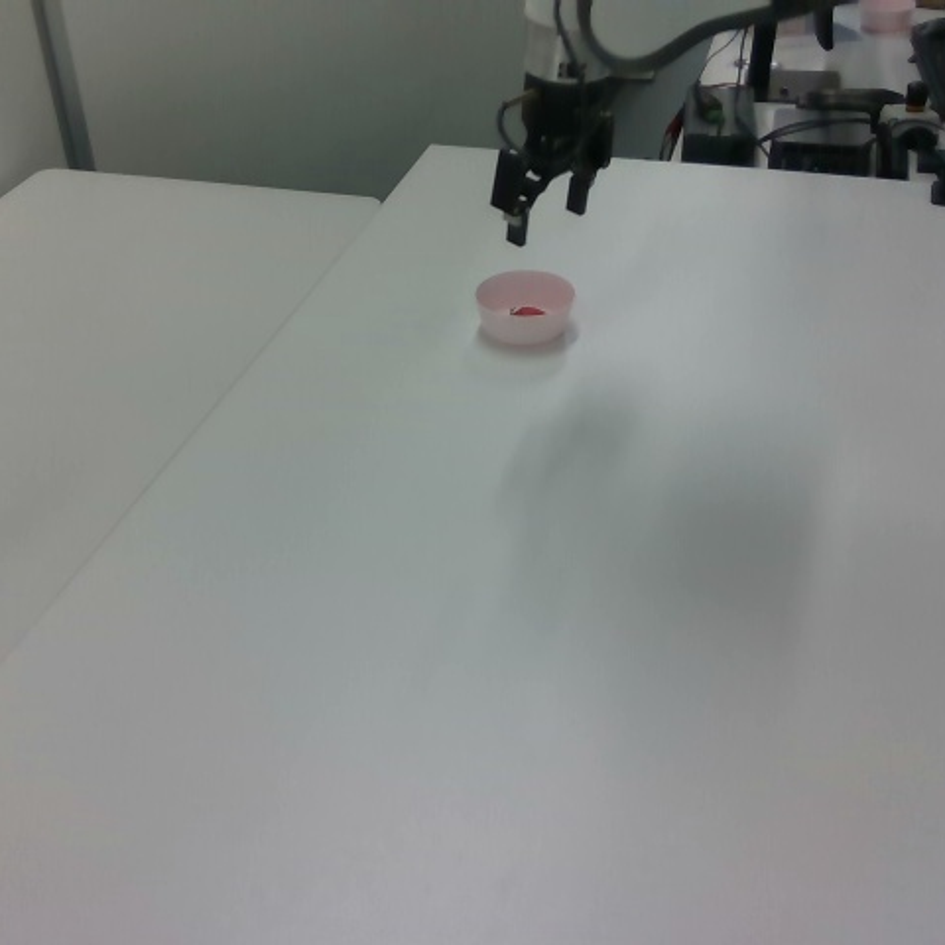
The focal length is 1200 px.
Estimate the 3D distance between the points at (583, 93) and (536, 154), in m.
0.072
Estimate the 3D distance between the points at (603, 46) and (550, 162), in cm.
20.4
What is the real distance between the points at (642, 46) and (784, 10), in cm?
10.6
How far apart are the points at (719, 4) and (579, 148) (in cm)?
26.9
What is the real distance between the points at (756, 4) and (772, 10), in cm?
1.2
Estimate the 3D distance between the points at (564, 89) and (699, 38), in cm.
19.1
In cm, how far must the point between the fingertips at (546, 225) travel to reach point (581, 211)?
4.4
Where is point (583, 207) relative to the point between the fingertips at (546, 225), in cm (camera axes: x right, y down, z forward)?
4.0, -2.0, 0.9
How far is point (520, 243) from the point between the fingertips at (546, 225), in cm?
5.1
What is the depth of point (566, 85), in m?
1.100
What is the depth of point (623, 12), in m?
0.929
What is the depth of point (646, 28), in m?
0.929
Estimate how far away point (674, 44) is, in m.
0.935
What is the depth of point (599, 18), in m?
0.942
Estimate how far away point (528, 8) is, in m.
1.074
